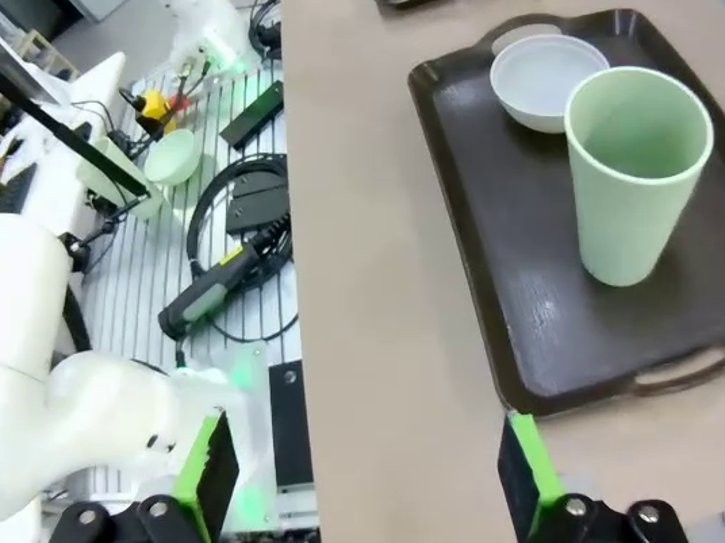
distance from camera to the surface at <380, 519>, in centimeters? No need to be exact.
about 35 centimeters

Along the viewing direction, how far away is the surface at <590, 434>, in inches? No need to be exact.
about 13 inches

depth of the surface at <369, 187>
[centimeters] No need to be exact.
about 49 centimeters

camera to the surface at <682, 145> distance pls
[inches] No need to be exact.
about 10 inches

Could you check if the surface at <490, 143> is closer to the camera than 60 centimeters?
yes

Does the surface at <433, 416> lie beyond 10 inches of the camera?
yes

